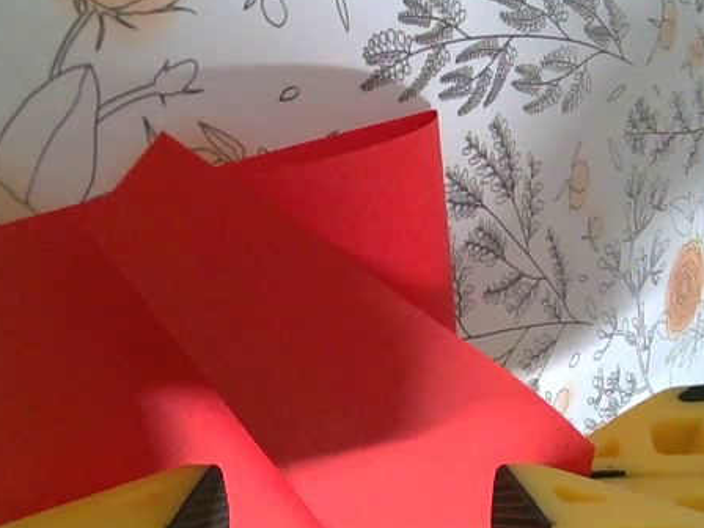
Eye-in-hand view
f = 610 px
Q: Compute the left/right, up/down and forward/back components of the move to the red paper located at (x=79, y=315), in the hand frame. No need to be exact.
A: 0.04 metres left, 0.03 metres up and 0.00 metres forward to get there.
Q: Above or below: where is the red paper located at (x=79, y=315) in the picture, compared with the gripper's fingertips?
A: The red paper located at (x=79, y=315) appears above the gripper's fingertips in the picture.
